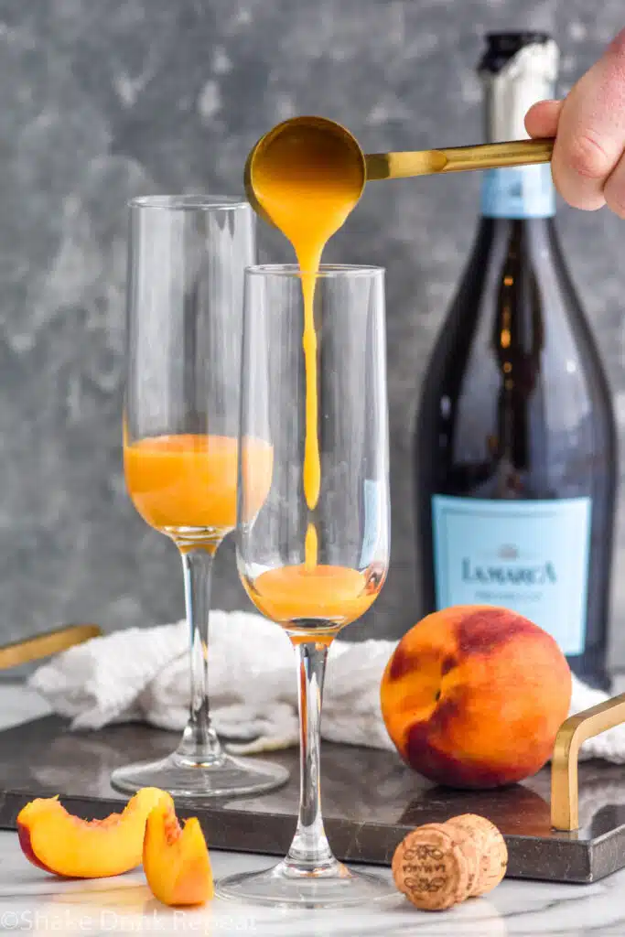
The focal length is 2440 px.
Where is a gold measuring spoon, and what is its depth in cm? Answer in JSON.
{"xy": [348, 156], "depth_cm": 88.8}
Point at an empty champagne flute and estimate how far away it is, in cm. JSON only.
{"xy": [312, 518], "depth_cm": 80.6}
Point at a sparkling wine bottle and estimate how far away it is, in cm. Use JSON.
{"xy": [518, 407], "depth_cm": 116.2}
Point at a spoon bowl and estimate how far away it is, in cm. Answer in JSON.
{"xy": [304, 158], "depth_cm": 89.6}
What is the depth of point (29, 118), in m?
1.242
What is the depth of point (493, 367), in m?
1.172
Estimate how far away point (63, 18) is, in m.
1.235
